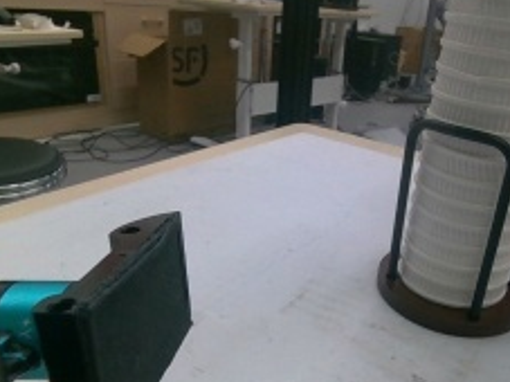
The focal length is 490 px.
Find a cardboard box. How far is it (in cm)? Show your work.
Position in the image: (187, 61)
Edges: (179, 12), (179, 138)
Span in the image = 138 − 12 = 126 px
Actual span ≈ 61.4 cm
Depth = focal length × actual span ÷ span in the image = 490 × 61.4 ÷ 126 = 238.8 cm
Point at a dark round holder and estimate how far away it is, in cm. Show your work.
Position in the image: (477, 320)
Edges: (443, 330), (486, 133)
Span in the image = √((486 − 443)² + (330 − 133)²) = 202 px
Actual span ≈ 12.6 cm
Depth = focal length × actual span ÷ span in the image = 490 × 12.6 ÷ 202 = 30.6 cm
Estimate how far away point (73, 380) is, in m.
0.064
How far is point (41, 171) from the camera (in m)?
1.064
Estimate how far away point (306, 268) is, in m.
0.371
